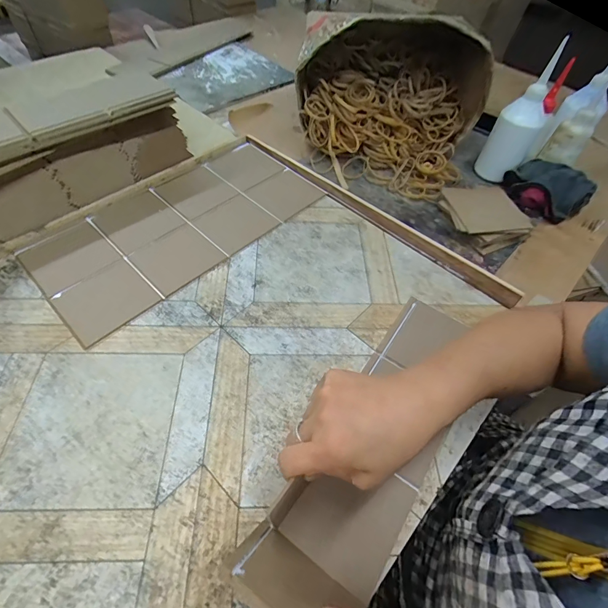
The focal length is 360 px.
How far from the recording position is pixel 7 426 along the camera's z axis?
1.207ft

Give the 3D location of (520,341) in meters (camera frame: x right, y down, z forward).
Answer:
(0.188, 0.033, 0.314)

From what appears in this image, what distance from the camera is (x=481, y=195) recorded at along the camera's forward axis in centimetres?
57.9

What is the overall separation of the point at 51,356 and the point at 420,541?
45.9cm

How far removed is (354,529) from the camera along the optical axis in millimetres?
347

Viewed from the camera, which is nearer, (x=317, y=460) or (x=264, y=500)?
(x=317, y=460)

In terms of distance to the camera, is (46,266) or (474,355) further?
(46,266)

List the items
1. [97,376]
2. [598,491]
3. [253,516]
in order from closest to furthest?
[598,491], [253,516], [97,376]

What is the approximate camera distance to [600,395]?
25.4cm

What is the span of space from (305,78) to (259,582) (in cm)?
70.7

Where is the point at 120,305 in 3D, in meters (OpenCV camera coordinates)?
(-0.238, 0.002, 0.459)

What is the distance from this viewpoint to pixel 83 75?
0.794 meters

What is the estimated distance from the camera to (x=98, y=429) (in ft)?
1.224

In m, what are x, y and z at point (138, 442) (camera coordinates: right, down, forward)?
(-0.170, 0.143, 0.368)

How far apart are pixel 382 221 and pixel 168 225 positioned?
0.335 meters

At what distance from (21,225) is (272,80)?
62.6 cm

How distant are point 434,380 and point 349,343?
17.3cm

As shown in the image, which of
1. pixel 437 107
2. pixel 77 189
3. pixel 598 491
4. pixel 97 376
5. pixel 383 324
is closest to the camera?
pixel 598 491

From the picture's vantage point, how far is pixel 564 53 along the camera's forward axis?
1.694 ft

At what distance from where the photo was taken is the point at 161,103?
538 mm

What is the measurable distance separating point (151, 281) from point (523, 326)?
43.8cm

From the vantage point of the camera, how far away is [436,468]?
0.372 metres

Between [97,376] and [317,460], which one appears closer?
[317,460]
